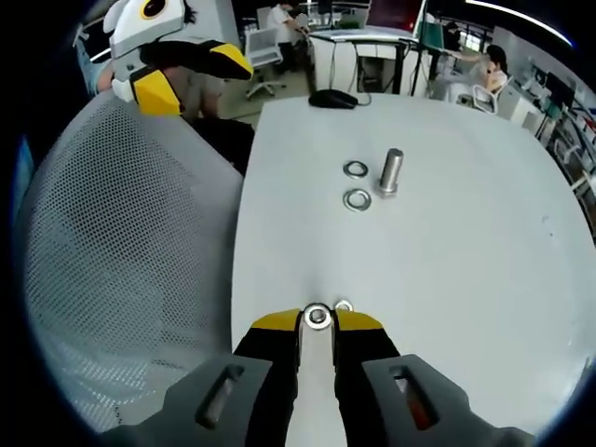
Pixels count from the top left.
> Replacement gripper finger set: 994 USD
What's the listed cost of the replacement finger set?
994 USD
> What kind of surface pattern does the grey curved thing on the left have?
Fine mesh of small holes
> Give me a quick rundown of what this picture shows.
A gripper with yellow-tipped fingers holds a small metal ring over a white table with a bolt and other metal rings on it, with another robot gripper at upper left and people at desks in an office behind.
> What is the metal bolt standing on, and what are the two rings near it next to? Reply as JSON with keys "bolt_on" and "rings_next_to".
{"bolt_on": "white table", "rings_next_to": "bolt"}
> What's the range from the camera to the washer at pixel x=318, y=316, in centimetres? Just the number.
12.5
